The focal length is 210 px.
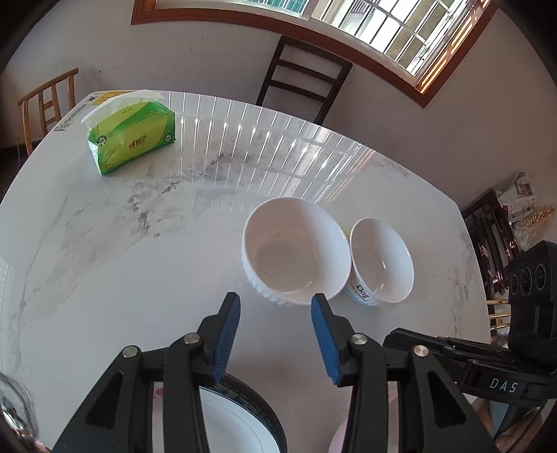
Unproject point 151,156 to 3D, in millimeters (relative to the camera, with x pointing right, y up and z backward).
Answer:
(-189, 130, -271)

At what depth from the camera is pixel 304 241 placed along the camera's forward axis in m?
0.254

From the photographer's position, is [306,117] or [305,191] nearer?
[305,191]

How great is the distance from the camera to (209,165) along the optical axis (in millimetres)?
297

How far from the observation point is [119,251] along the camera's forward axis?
199 millimetres

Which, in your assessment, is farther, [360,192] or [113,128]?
[360,192]

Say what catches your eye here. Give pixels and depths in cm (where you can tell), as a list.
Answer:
- smaller bowl [381, 261]: 29.5 cm
- marble table [104, 278]: 17.9 cm
- window [383, 24]
- dark wooden chair [303, 78]: 76.7 cm
- green tissue pack [134, 134]: 22.2 cm
- larger ribbed bowl [295, 250]: 25.5 cm

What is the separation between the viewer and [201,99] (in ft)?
1.241

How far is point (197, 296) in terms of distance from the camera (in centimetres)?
21.0

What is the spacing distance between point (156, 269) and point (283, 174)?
0.780ft

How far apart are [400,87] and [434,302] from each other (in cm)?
104.1

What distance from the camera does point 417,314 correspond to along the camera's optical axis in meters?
0.297

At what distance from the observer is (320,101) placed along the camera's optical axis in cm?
85.1

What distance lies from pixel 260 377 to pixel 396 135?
4.391ft

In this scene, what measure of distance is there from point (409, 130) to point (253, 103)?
904 mm

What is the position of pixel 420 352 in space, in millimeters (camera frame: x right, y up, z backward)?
(59, -45, -63)

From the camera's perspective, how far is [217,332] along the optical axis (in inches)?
3.22

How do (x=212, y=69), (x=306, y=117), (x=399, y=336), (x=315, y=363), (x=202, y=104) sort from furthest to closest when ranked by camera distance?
(x=306, y=117) → (x=212, y=69) → (x=202, y=104) → (x=315, y=363) → (x=399, y=336)
